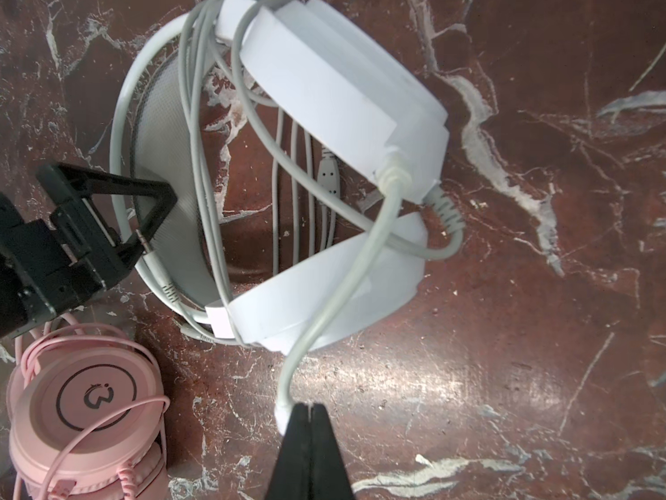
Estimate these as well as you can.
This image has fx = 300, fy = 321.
distance from camera to pixel (608, 124) (centimeters): 15.2
pixel (34, 49) camera depth (centimeters): 26.9
distance from camera to pixel (443, 102) (centimeters): 17.1
